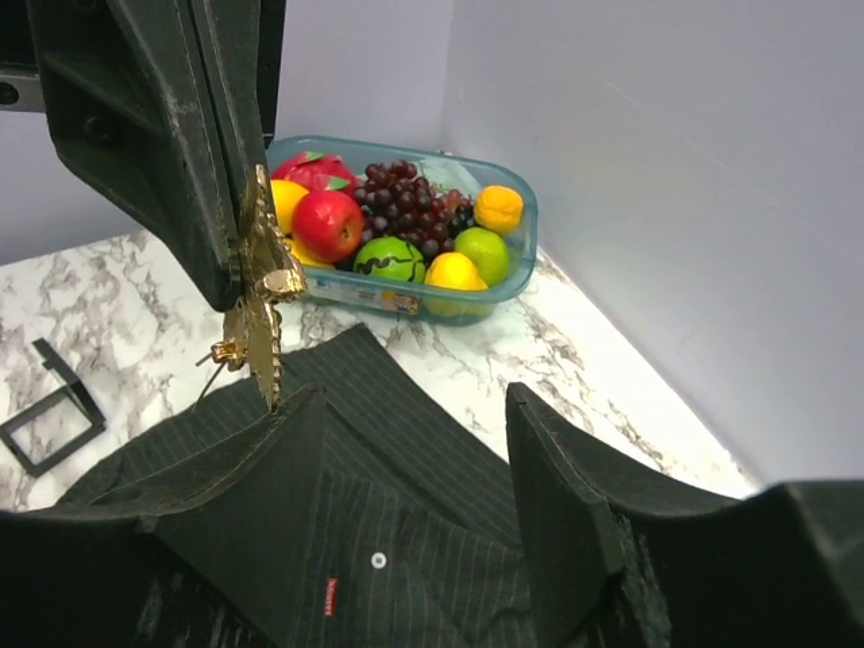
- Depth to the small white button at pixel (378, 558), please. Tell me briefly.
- It's roughly 41.7 centimetres from the lens.
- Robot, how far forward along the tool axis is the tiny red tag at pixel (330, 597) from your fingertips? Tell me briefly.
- 1.4 centimetres forward.
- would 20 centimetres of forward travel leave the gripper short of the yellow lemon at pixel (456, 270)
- yes
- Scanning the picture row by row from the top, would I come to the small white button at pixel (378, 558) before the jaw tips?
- No.
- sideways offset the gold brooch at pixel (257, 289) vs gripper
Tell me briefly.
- Estimate: 2.7 centimetres to the left.
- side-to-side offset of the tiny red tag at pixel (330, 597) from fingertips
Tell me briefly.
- 7.0 centimetres to the left, roughly.
